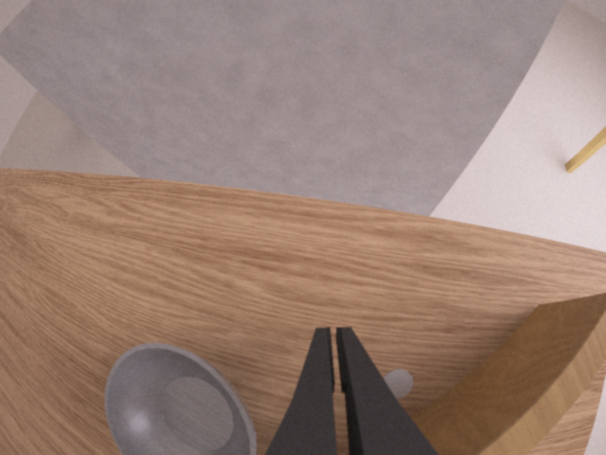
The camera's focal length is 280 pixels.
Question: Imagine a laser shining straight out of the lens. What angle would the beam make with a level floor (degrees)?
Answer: 70°

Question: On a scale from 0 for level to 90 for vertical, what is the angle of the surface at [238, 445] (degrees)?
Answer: 45°

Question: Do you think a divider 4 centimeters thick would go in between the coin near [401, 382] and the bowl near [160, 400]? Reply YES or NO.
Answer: YES

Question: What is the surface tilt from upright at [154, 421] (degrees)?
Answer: 49°

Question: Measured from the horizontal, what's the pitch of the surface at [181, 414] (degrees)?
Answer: 0°

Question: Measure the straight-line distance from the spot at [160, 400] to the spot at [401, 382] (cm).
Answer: 16 centimeters

